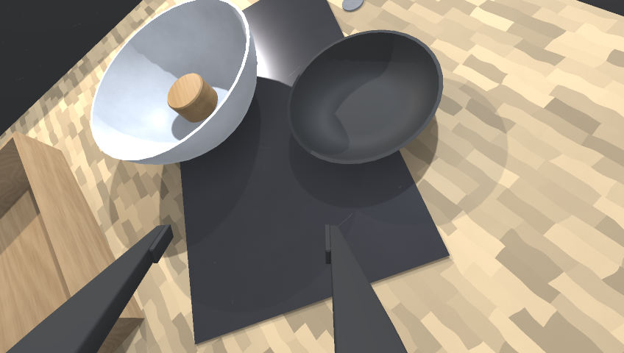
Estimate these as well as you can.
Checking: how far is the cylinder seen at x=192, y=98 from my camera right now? 35 centimetres
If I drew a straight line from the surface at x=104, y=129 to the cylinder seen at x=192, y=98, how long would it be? 9 centimetres
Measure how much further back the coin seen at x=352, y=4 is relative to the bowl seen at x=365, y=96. 6 centimetres
